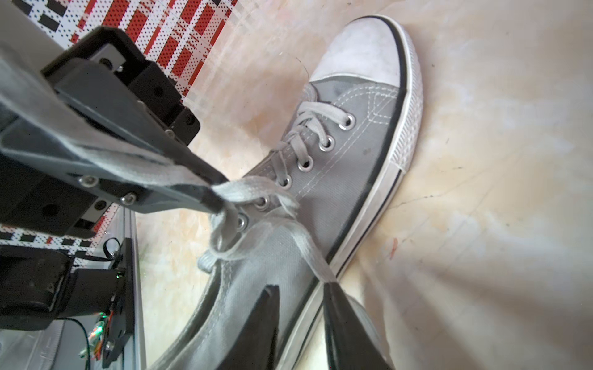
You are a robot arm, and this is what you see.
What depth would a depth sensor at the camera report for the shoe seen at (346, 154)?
approx. 11.7 cm
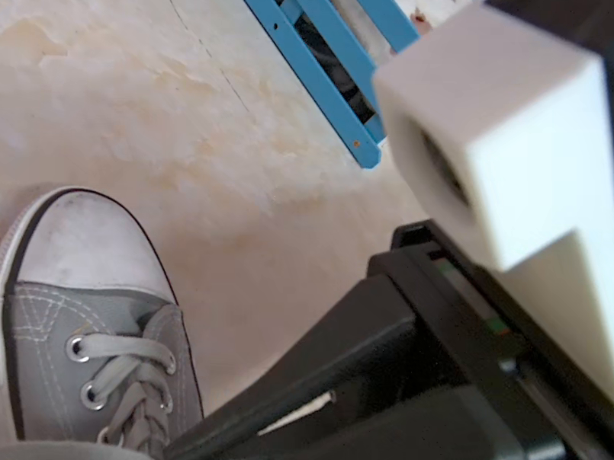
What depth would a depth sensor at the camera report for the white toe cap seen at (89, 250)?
approx. 18.7 cm
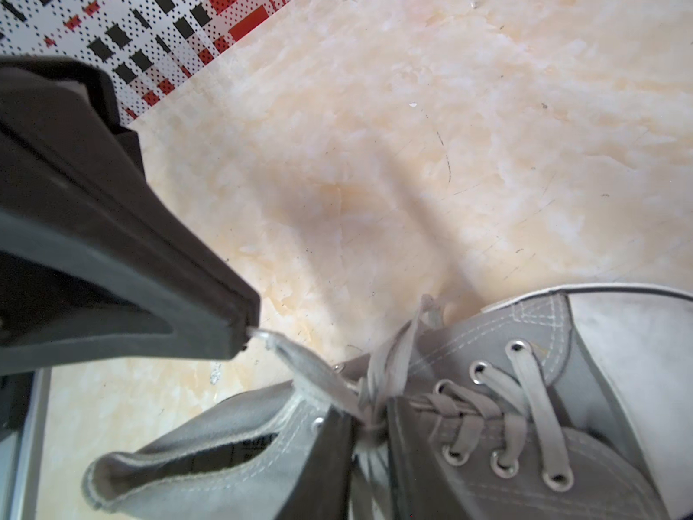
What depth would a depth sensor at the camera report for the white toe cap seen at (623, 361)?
approx. 9.5 cm
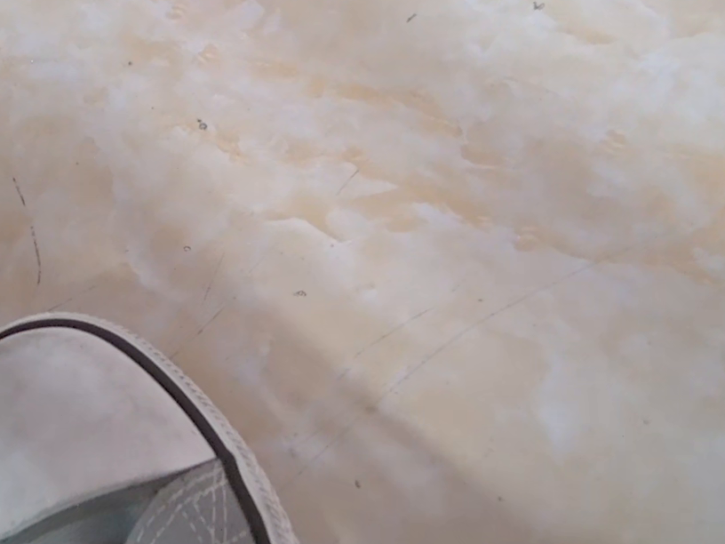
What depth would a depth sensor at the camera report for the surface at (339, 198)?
approx. 21.6 cm
